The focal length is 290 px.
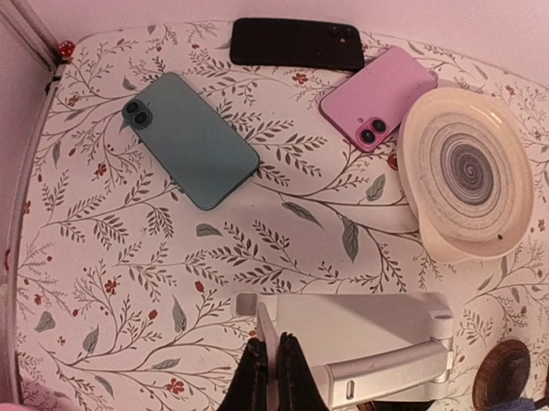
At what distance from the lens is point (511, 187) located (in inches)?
10.06

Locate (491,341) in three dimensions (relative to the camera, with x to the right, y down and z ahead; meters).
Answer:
(0.235, 0.149, 0.226)

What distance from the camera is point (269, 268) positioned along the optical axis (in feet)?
0.788

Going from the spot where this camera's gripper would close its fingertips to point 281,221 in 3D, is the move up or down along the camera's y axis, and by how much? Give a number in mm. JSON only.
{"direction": "up", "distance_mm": 35}

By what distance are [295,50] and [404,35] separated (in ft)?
0.490

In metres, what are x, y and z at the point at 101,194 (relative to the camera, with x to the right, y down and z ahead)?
(-0.164, -0.006, 0.249)

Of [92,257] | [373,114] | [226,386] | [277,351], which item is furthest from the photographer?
[373,114]

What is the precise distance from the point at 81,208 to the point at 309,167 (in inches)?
8.80

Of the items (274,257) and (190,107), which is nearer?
(274,257)

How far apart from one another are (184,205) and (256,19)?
0.228 metres

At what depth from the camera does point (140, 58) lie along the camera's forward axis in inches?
11.27

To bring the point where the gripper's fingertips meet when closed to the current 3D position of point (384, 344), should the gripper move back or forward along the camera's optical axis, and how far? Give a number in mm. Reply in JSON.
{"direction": "forward", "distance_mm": 29}

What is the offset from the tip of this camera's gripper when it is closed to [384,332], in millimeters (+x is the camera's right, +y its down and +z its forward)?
(56, 13, 34)

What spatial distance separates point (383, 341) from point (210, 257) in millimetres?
159

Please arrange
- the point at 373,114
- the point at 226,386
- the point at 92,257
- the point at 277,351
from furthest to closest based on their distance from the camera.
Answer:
the point at 373,114 → the point at 92,257 → the point at 226,386 → the point at 277,351

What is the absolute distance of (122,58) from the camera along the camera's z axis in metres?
0.287

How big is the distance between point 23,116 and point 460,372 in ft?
1.994

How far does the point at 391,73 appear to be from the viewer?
0.925ft

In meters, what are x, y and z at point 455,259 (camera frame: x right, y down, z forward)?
(0.160, 0.051, 0.219)

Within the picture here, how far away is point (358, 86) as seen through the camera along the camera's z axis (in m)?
0.276

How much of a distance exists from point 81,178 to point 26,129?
0.171 m

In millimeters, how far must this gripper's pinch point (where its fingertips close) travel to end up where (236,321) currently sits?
147

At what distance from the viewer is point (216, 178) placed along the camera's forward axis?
0.252 meters

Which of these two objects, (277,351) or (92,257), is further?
(92,257)

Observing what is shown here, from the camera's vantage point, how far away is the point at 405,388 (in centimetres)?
10.5

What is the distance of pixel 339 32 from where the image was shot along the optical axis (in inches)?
11.54

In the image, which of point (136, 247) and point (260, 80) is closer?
point (136, 247)
